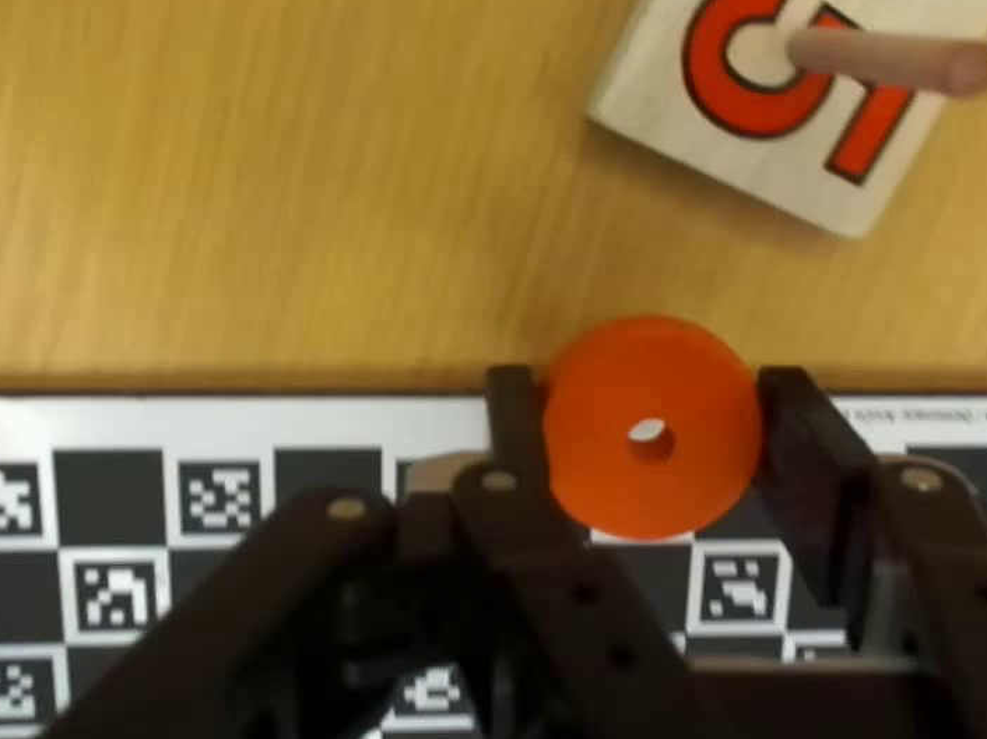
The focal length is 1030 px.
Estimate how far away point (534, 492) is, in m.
0.124
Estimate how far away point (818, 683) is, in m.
0.094
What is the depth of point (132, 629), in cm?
19.5
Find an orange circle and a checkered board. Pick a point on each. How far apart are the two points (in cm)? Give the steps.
Orange circle: pixel (649, 479), depth ≈ 16.3 cm
Checkered board: pixel (71, 500), depth ≈ 18.8 cm
Offset across the image ≈ 10.2 cm
Depth offset = 18.8 - 16.3 = 2.5 cm
Distance = √(offset across the image² + depth offset²) = √(10.2² + 2.5²) = 10.5 cm
